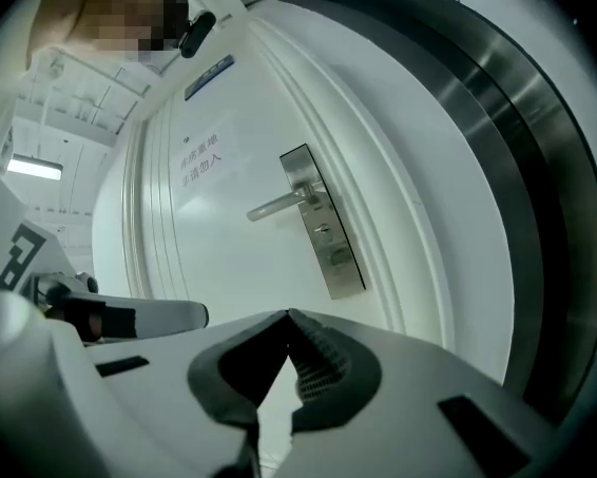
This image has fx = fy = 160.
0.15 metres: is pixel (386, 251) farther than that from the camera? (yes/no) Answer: yes
